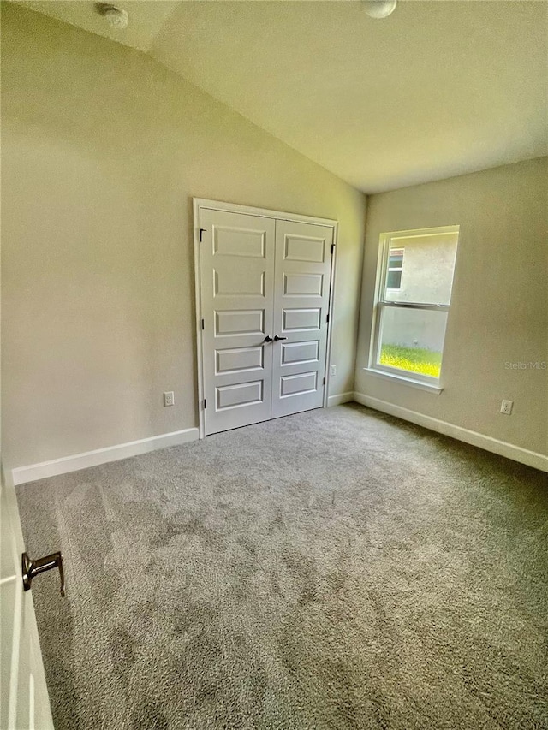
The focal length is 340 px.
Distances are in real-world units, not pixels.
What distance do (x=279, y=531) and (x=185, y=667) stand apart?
0.83 metres

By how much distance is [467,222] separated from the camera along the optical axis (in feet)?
9.86

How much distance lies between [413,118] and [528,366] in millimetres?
2066

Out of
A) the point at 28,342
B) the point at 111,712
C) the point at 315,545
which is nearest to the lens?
the point at 111,712

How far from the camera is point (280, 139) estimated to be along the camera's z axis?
9.98ft

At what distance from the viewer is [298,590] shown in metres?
1.64

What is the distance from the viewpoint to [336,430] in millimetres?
3438

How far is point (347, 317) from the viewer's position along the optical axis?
4.03 meters

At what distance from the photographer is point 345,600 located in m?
1.60

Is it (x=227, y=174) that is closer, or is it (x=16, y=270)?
(x=16, y=270)

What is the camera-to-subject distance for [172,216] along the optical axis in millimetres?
2693

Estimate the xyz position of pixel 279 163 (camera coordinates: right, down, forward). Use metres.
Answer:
(0.05, -1.81, 3.11)

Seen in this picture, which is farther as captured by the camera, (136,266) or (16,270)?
(136,266)

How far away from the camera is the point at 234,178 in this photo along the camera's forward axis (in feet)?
9.53

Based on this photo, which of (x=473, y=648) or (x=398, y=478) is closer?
(x=473, y=648)

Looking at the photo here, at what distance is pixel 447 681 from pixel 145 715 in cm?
109

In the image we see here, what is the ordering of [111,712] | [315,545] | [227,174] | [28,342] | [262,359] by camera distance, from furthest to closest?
[262,359] > [227,174] > [28,342] > [315,545] > [111,712]

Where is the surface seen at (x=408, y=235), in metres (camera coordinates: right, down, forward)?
(1.38, -1.33, 3.55)

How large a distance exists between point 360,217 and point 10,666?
416cm

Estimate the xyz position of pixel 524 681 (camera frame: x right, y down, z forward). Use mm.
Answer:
(934, 1182, 1286)

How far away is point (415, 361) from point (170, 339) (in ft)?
8.22

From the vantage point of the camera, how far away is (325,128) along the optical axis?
2.77 metres

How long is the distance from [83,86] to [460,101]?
2410mm
